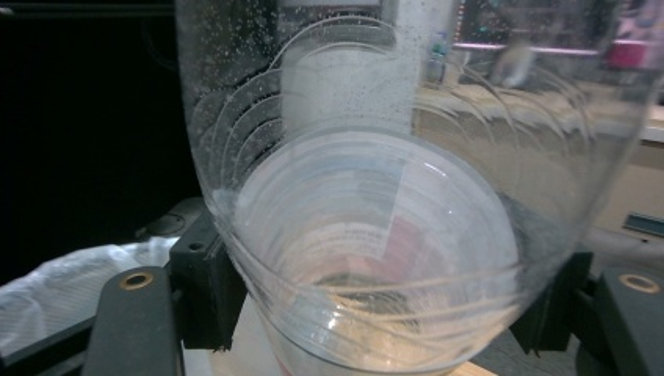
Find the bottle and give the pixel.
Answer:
[392,218]

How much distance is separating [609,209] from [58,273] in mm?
1534

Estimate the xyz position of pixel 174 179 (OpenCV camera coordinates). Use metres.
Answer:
(-0.694, -0.042, 1.508)

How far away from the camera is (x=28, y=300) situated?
25.7 centimetres

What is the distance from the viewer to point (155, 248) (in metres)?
0.300

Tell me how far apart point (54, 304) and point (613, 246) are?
83.32 inches

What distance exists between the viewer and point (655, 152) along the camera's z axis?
108.0 cm

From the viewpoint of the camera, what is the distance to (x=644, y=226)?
1.168 metres

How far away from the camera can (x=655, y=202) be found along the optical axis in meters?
1.128

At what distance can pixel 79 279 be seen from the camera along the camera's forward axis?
278 mm

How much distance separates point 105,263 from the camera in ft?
0.947

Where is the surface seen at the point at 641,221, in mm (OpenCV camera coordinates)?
(1074, 113, 1167)

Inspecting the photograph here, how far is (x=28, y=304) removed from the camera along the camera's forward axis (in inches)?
10.08

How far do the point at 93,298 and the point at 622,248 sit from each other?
2.105 m
